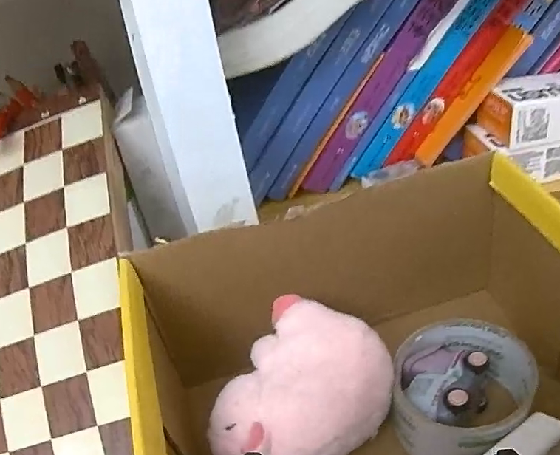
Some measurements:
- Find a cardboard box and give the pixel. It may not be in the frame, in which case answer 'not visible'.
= (558, 219)
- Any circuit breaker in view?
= no
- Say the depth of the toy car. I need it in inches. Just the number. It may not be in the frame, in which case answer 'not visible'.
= 10.9
